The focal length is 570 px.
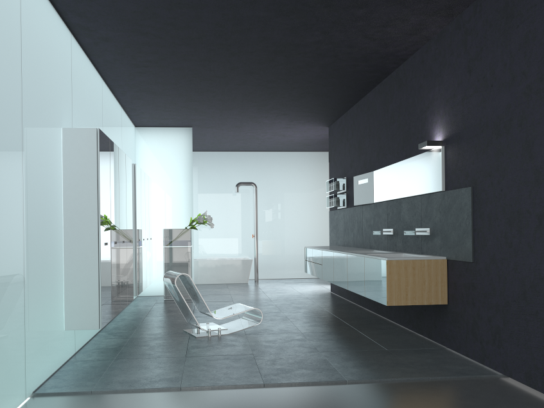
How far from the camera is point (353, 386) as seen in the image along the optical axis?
515 cm

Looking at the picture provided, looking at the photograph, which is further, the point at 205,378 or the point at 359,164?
the point at 359,164

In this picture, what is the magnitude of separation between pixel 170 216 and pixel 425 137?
6889 mm

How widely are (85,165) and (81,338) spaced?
7.27 ft

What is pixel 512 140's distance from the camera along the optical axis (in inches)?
210

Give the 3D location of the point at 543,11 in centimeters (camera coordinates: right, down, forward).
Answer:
(227, -160, 486)

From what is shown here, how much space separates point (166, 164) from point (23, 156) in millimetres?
7881

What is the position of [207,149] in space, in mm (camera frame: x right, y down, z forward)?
(-1841, -1558, 16385)

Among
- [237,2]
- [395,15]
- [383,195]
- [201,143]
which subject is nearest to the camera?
[237,2]

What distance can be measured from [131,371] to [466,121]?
442cm

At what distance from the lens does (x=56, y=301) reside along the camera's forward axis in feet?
19.1

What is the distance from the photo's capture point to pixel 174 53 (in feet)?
25.1

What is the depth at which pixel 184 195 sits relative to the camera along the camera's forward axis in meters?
12.8

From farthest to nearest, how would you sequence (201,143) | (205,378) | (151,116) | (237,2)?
(201,143) > (151,116) > (237,2) > (205,378)

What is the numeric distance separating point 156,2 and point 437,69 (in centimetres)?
341

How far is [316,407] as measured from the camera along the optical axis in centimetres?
455

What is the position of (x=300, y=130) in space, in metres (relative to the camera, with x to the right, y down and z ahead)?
(0.67, -1.73, 13.59)

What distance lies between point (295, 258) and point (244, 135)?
14.6 feet

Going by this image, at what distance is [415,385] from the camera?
204 inches

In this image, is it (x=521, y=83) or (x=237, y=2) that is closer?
(x=521, y=83)

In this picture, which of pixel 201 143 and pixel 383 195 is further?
pixel 201 143

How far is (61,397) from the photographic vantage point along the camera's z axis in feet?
16.1

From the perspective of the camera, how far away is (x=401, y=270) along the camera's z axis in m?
6.63
